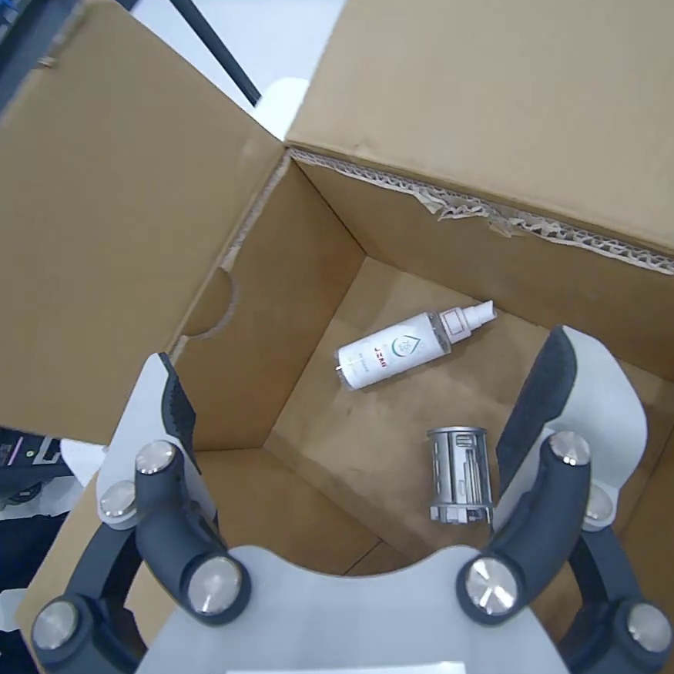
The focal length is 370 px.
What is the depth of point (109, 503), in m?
0.07
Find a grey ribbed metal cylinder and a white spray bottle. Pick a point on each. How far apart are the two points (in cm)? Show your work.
Grey ribbed metal cylinder: at (461, 476), depth ~ 25.5 cm
White spray bottle: at (416, 346), depth ~ 30.1 cm
Gap in the image plane ~ 8.9 cm
Depth gap = 30.1 - 25.5 = 4.6 cm
Straight-line distance = sqrt(gap in the image plane**2 + depth gap**2) = sqrt(8.9**2 + 4.6**2) = 10.0 cm
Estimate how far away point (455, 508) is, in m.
0.25
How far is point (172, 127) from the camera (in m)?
0.20
